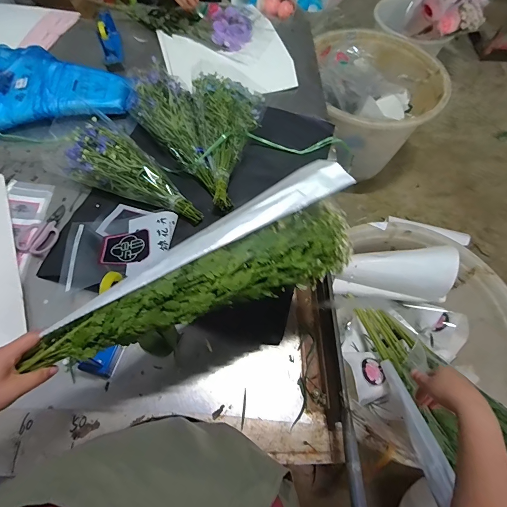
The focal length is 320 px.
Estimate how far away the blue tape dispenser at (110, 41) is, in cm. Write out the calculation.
Edges: (102, 11), (118, 72)
Actual span ≈ 22.7 cm
Apparent span = √((118 - 102)² + (72 - 11)²) = 63 px
Depth = focal length × actual span / apparent span = 320 × 22.7 / 63 = 115.3 cm
